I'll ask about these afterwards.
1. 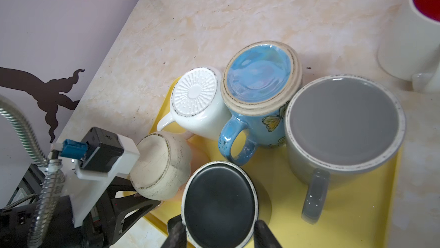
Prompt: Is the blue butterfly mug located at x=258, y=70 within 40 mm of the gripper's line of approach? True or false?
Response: False.

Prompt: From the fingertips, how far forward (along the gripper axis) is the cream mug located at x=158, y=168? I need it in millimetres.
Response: Approx. 106 mm.

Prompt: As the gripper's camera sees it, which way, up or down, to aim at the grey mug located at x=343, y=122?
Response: Up.

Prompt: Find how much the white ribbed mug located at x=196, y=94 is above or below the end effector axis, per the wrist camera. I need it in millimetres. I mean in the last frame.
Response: 30 mm up.

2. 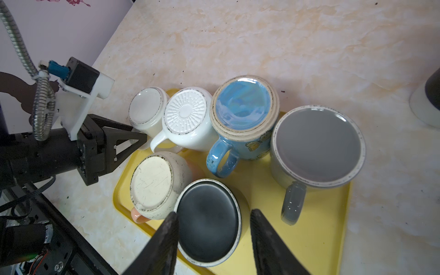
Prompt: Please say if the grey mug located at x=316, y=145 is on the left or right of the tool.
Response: Right.

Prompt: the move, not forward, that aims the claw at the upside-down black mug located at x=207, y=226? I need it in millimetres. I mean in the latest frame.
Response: 6 mm to the left, 75 mm down.

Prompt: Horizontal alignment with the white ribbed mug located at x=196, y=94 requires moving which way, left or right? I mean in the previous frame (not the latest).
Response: Left.

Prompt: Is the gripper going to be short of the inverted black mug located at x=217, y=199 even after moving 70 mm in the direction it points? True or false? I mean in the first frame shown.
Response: False.

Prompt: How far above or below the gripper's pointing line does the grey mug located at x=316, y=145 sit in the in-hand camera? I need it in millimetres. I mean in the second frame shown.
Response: 11 mm up.

